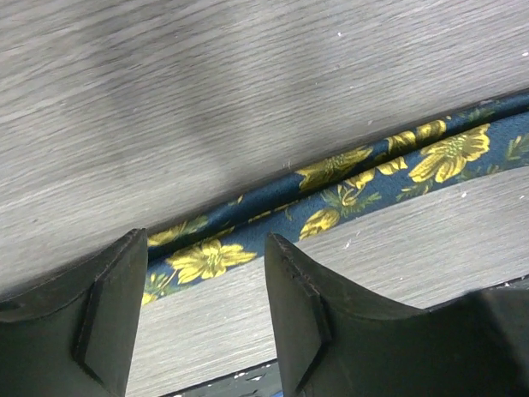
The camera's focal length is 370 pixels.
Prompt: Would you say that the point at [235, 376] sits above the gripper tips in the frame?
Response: no

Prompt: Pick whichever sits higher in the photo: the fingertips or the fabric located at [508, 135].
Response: the fabric located at [508, 135]

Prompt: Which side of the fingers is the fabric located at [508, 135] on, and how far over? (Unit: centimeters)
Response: 15.3 cm to the right

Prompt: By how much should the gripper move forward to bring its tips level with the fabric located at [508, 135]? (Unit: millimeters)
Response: 58 mm

